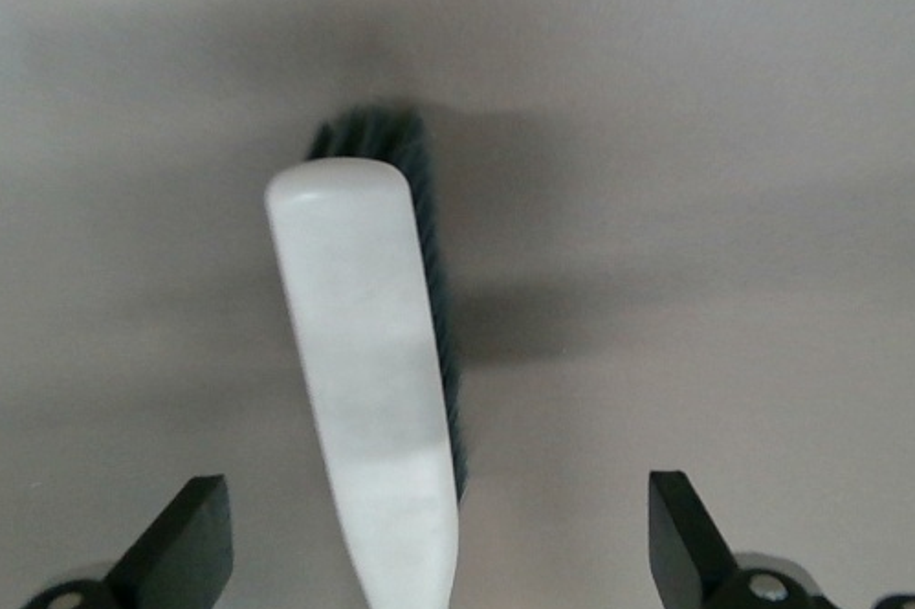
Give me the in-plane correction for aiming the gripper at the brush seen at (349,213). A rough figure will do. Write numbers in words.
Left: three centimetres / up: six centimetres
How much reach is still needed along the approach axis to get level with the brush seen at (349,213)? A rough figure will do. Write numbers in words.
Three centimetres
